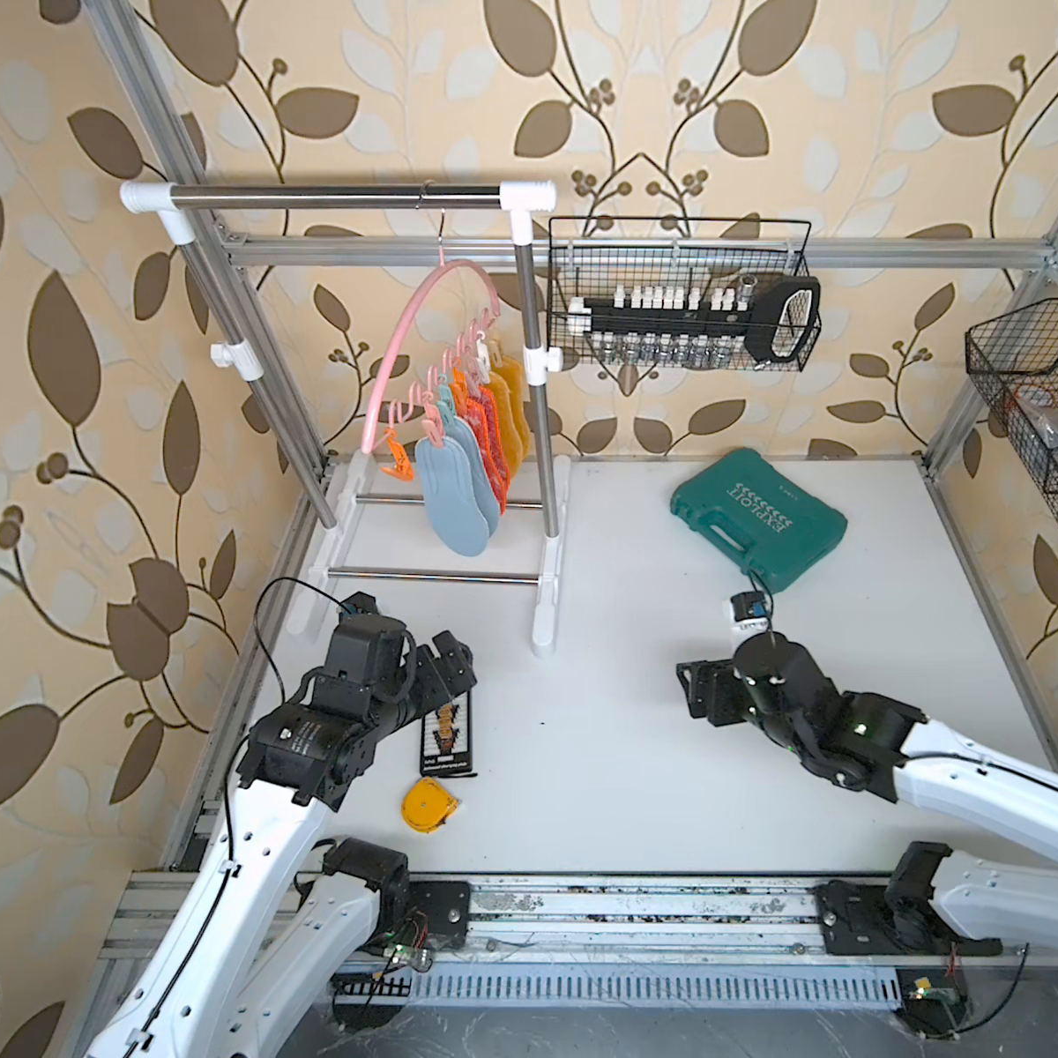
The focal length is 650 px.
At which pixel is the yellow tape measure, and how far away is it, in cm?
(426, 807), 82.4 cm
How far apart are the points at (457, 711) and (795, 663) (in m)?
0.507
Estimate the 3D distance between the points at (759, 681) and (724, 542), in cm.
49.4
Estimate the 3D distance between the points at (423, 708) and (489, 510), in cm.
32.9
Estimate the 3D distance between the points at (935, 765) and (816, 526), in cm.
58.4
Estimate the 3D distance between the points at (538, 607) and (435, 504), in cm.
23.6
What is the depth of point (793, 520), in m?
1.069
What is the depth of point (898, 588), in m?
1.045
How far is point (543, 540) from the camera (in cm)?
105.8
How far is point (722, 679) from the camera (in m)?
0.708
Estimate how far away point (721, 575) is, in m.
1.068
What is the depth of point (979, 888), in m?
0.598
